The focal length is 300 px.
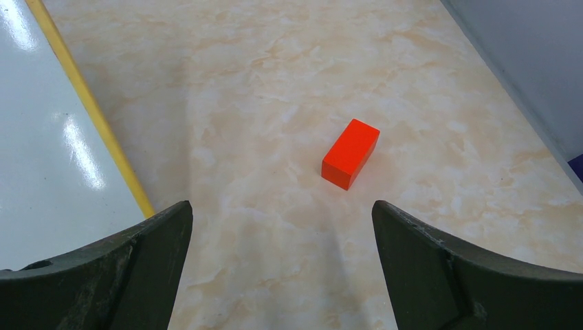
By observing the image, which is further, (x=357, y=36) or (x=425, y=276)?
(x=357, y=36)

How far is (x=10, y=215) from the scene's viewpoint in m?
0.162

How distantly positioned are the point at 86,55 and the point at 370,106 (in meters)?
0.321

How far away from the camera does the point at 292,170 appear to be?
24.9cm

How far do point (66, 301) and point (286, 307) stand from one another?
0.153 meters

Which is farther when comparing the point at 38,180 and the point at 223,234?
the point at 223,234

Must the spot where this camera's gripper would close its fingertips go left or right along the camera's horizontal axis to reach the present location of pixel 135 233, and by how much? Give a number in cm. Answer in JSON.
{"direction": "left", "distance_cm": 4.6}

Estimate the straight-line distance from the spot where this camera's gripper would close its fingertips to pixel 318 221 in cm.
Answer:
8.2

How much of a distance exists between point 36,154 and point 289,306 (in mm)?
173

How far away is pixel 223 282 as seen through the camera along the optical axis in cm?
20.3

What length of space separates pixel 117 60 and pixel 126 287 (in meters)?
0.322

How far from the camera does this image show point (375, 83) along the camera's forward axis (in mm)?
301

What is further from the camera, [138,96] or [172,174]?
[138,96]

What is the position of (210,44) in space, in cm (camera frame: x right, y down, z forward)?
(-9.4, -14.1, 33.9)

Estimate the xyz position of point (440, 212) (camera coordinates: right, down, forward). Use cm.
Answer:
(11.4, 3.5, 22.7)

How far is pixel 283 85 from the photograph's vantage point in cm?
30.2

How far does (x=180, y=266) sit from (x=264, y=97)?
0.661ft

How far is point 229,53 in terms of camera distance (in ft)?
1.083

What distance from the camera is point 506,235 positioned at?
0.216m

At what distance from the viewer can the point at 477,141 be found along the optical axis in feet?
0.855

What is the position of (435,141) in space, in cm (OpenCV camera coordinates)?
(12.7, -2.3, 26.1)

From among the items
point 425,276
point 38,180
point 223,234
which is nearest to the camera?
point 425,276

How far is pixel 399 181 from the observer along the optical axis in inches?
9.51

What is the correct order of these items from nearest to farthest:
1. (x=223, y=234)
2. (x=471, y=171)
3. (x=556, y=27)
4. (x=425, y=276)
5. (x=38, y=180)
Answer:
(x=425, y=276) → (x=38, y=180) → (x=223, y=234) → (x=471, y=171) → (x=556, y=27)

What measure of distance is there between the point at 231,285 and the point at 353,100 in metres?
0.198

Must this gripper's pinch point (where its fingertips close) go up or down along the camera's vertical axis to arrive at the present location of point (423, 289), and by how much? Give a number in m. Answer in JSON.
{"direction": "down", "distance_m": 0.018}

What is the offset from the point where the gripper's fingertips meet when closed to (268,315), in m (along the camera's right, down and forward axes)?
(-0.011, 0.076, 0.043)
